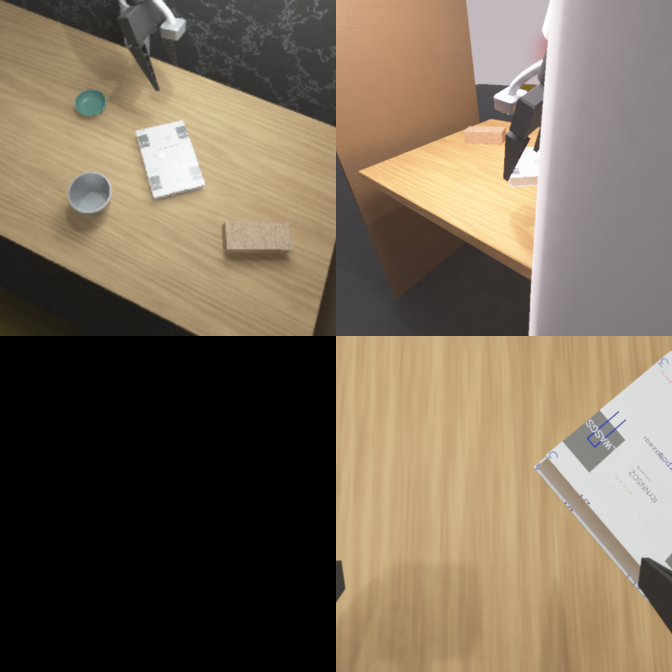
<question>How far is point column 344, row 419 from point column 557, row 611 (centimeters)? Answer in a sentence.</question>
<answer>The distance from point column 344, row 419 to point column 557, row 611 is 18.1 centimetres.</answer>
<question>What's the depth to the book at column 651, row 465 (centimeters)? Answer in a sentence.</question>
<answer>The photo places the book at column 651, row 465 at a depth of 22.1 centimetres.</answer>
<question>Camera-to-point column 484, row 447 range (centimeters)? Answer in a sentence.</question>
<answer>Measured from the camera, point column 484, row 447 is 22.6 centimetres away.</answer>
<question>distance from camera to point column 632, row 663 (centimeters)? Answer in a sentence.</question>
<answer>The distance between the lens and point column 632, row 663 is 22.1 centimetres.</answer>
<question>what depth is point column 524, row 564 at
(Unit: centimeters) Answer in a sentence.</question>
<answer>Judging by eye, point column 524, row 564 is 21.7 centimetres from the camera.</answer>
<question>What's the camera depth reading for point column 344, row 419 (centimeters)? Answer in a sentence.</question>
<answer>Point column 344, row 419 lies at roughly 21.0 centimetres from the camera.</answer>
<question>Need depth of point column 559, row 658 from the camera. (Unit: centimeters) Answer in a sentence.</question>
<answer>The distance between the lens and point column 559, row 658 is 21.1 centimetres.</answer>
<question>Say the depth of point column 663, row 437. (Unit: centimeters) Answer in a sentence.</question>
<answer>The z-distance from the camera to point column 663, row 437 is 22.7 centimetres.</answer>
